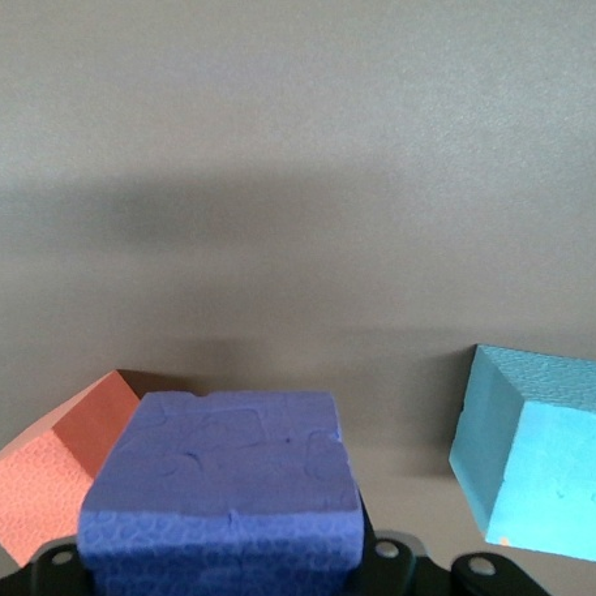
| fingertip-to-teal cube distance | 116 millimetres |
